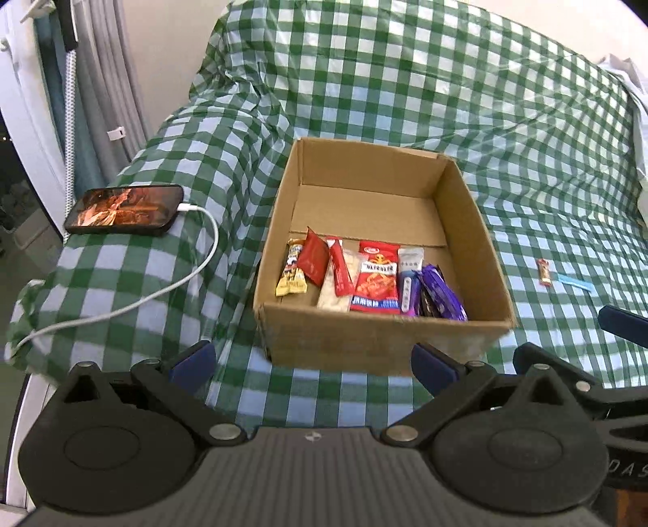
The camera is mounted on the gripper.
Comparing the dark red sachet at (314, 256) and the phone at (126, 209), the smaller distance from the camera belongs to the phone.
Comparing the cardboard box at (385, 260) and the green checked cloth at (466, 101), the smaller distance from the camera belongs to the cardboard box.
Comparing point (346, 362) and the large red pouch at (375, 280), the smaller distance from the camera belongs to point (346, 362).
The depth of the white-and-purple tube at (409, 280) is 397 mm.
Seen from the camera, point (127, 78) lies at a depth of 645 mm.
The camera sees the yellow packet at (290, 273) at a depth of 382 mm.
